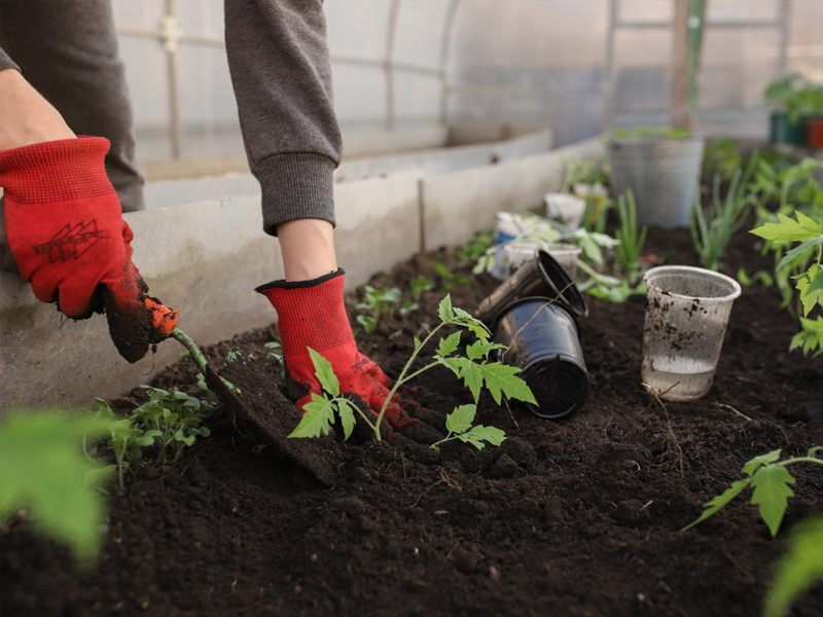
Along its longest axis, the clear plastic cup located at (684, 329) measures 11.6 centimetres.
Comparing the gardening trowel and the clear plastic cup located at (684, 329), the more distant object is the clear plastic cup.
